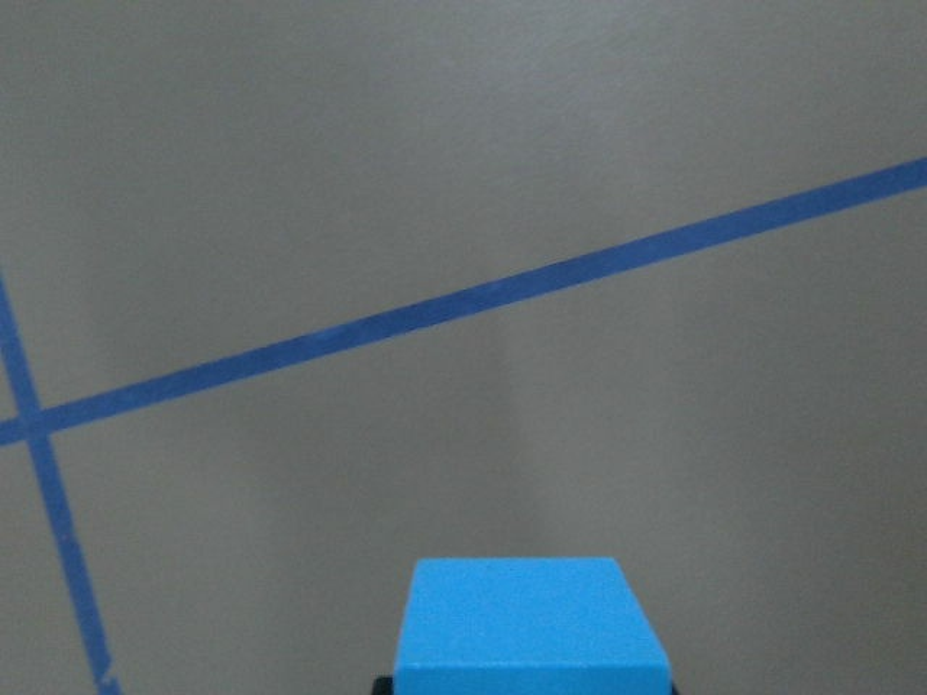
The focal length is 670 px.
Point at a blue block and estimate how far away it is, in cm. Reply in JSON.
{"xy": [526, 626], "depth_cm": 13.0}
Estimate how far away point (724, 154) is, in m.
0.242
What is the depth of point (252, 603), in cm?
25.9
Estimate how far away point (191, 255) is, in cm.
26.1
